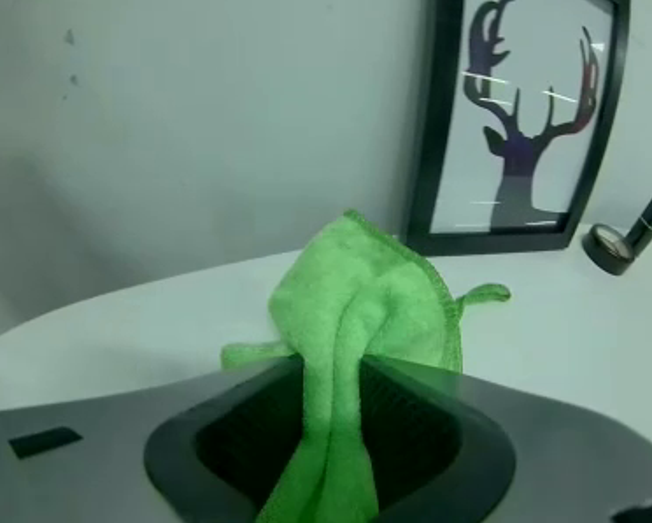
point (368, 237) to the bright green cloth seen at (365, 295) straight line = 3.1 cm
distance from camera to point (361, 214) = 20.3 cm
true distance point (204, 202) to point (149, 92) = 8.5 cm
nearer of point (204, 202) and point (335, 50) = Point (335, 50)
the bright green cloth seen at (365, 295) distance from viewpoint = 12.1 cm
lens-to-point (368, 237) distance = 13.4 cm
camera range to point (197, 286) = 15.8 cm
